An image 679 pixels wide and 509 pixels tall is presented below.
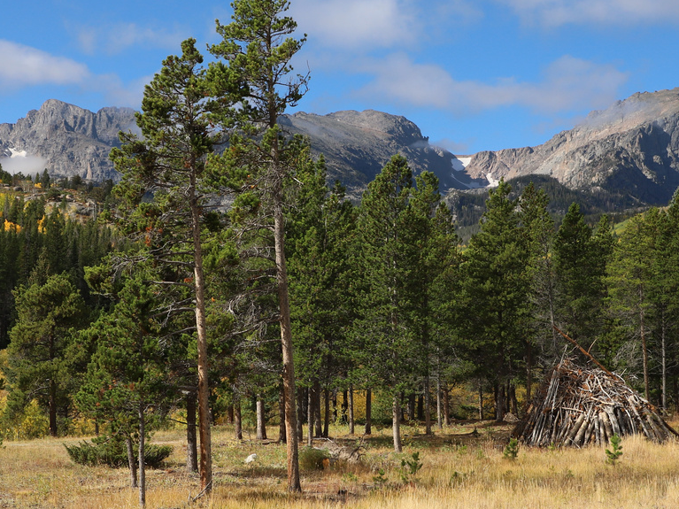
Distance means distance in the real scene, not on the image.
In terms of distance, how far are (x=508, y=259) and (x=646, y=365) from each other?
9.75 meters

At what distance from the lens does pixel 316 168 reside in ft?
128

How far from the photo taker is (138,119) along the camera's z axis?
61.4 ft

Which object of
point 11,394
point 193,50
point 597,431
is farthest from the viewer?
point 11,394

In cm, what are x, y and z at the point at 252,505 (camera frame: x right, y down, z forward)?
(-219, 631, 1773)

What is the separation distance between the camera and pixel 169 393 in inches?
858

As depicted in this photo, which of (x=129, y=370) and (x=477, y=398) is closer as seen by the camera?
(x=129, y=370)

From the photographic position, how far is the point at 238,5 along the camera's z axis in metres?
18.6

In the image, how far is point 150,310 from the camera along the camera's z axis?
68.7 feet

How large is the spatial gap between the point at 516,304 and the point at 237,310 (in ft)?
58.5

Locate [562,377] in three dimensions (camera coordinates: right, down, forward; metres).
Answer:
(10.17, 5.55, 31.78)

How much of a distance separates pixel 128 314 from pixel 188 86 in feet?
23.4

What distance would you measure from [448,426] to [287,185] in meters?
26.0

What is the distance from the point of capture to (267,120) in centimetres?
1932

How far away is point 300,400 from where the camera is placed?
4212 centimetres

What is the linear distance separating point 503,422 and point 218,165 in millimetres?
28899

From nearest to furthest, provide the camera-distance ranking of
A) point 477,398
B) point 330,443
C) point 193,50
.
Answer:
point 193,50
point 330,443
point 477,398

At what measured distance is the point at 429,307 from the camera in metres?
33.9

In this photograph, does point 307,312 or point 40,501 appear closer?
point 40,501

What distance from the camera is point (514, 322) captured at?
3950 cm

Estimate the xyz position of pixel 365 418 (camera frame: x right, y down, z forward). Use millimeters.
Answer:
(1809, 11452, 49247)

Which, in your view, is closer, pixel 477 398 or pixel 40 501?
pixel 40 501

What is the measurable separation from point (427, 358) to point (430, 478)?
526 inches
